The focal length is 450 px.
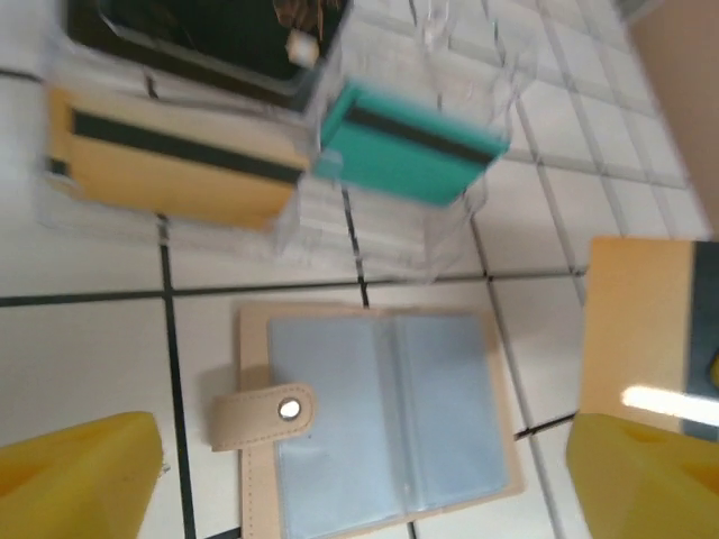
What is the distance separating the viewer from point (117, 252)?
18.5 cm

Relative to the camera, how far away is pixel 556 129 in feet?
1.344

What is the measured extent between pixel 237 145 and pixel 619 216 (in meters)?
0.386

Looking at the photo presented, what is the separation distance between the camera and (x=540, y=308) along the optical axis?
1.034 ft

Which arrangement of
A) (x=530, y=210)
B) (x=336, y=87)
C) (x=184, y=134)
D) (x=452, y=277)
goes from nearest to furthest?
(x=184, y=134), (x=336, y=87), (x=452, y=277), (x=530, y=210)

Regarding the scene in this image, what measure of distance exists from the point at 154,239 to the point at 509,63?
35.8 centimetres

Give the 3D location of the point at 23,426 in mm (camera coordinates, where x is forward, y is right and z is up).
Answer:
(152, -116, -53)

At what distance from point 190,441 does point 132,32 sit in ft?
0.505

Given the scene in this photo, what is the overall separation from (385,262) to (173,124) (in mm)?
137

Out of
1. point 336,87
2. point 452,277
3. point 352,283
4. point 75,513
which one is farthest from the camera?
point 452,277

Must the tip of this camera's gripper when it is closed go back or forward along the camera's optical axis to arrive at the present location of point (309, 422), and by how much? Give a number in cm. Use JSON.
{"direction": "forward", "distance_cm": 8.7}

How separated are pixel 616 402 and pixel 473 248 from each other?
0.471 feet

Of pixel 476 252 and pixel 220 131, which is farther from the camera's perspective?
pixel 476 252

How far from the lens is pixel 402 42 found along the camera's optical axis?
0.333 metres

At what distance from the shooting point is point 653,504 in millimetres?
68

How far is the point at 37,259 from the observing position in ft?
0.558

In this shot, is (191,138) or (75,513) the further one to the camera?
(191,138)

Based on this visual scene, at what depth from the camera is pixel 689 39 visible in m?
0.588

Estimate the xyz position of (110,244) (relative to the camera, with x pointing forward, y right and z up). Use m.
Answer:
(0.185, -0.103, 0.012)

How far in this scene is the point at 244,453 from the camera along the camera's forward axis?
0.184 meters

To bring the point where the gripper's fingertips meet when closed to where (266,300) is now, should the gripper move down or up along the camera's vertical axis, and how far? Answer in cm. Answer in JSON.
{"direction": "up", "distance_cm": 2.1}

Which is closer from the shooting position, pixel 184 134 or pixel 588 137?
pixel 184 134

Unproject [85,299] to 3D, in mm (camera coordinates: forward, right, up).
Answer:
(174, -107, -11)

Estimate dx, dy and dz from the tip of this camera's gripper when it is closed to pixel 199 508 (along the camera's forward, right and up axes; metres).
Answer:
(0.077, -0.063, -0.057)

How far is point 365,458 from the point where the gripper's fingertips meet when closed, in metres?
0.125

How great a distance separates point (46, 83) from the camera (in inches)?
5.51

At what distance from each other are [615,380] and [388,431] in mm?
104
